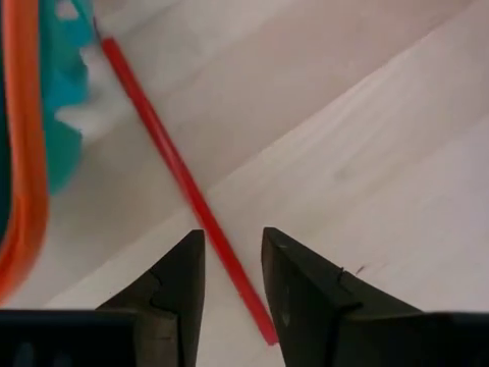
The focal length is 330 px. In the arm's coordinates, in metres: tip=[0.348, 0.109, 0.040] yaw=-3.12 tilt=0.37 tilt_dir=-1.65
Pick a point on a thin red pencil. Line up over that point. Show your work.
Thin red pencil: pixel (112, 50)
Going straight down, the gripper lands at: (213, 229)
Offset right in the image ≈ -0.047 m
Offset up in the image ≈ 0.084 m
Image right, in the arm's axes = (cos(yaw), sin(yaw)) = (cos(-3.12), sin(-3.12)) = (-1.000, -0.022)
Image up, in the arm's axes = (-sin(yaw), cos(yaw)) = (0.022, -1.000)
Move = offset right × image right + offset up × image up = -0.047 × (-1.000, -0.022) + 0.084 × (0.022, -1.000) = (0.049, -0.083) m
New position = tip + move = (0.348, 0.109) + (0.049, -0.083) = (0.397, 0.026) m
Distance to move = √(0.049² + (-0.083)²) = 0.096 m
Lined up already (within 0.02 m)? 0.096 ≥ 0.02, so no
